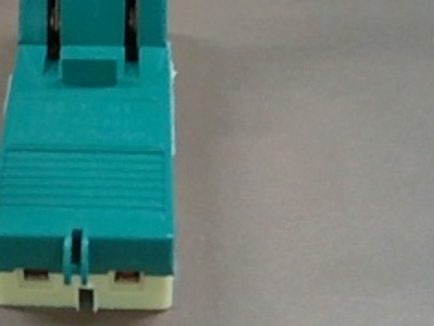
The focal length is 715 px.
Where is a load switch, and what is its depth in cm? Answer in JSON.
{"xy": [84, 149], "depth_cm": 17.5}
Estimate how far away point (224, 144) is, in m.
0.219
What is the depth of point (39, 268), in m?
0.164
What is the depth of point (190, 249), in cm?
19.1
